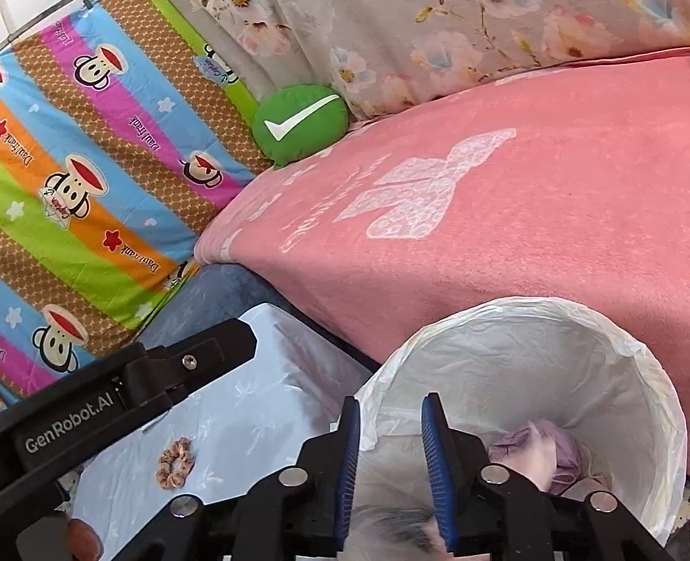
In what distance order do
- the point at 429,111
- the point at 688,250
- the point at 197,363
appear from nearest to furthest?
the point at 197,363 < the point at 688,250 < the point at 429,111

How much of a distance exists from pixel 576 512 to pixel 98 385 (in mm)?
117

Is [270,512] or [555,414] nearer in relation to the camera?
[270,512]

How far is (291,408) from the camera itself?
14.01 inches

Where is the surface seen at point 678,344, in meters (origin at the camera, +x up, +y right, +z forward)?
(-0.035, 0.219, 0.158)

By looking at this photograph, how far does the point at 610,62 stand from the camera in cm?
50.1

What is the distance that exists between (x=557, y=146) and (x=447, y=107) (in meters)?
0.44

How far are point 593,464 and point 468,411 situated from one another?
0.498ft

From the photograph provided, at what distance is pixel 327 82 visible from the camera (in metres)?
1.17

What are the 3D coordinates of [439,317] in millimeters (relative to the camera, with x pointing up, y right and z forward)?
(-38, 98, 365)

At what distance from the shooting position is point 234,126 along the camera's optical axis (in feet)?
3.96

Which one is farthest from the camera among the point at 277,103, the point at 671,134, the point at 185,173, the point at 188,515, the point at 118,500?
the point at 277,103

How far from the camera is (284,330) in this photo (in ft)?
1.70

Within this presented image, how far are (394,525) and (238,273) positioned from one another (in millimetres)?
753

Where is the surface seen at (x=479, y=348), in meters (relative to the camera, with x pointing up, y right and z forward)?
(-0.059, 0.119, 0.301)

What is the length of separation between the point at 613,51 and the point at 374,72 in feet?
2.27

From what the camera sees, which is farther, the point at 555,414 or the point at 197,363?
the point at 555,414

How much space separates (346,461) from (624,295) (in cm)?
22.0

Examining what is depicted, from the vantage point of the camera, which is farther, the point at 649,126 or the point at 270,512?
the point at 649,126

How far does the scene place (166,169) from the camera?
41.60 inches

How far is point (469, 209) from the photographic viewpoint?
1.207ft

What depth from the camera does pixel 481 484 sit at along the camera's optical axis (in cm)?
6.8

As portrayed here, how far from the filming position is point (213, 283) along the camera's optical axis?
3.024ft
